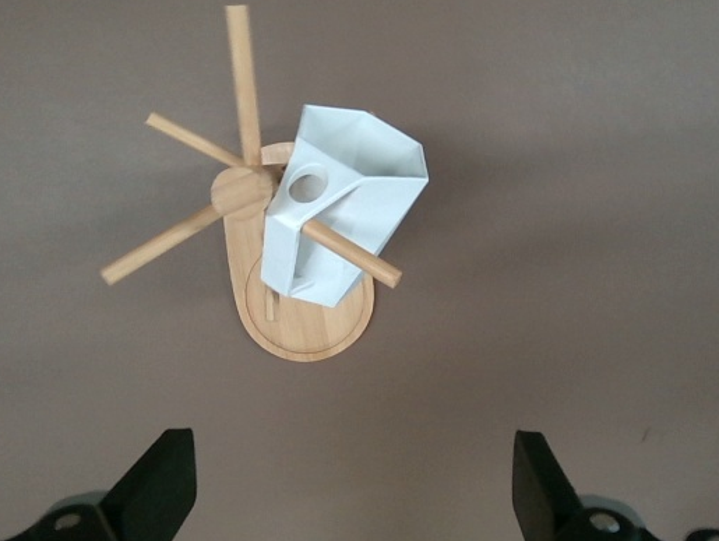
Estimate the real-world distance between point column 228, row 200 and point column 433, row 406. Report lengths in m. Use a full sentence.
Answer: In the real scene, point column 228, row 200 and point column 433, row 406 are separated by 0.408 meters, point to point.
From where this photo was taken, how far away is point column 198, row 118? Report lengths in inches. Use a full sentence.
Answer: The range from the camera to point column 198, row 118 is 20.3 inches.
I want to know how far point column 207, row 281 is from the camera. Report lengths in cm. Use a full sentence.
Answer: In camera coordinates, point column 207, row 281 has a depth of 54.7 centimeters.
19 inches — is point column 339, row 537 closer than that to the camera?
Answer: No.
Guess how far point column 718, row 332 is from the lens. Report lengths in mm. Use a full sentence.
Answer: Relative to the camera, point column 718, row 332 sits at a depth of 591 millimeters.
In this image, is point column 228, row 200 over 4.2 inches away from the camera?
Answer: Yes.
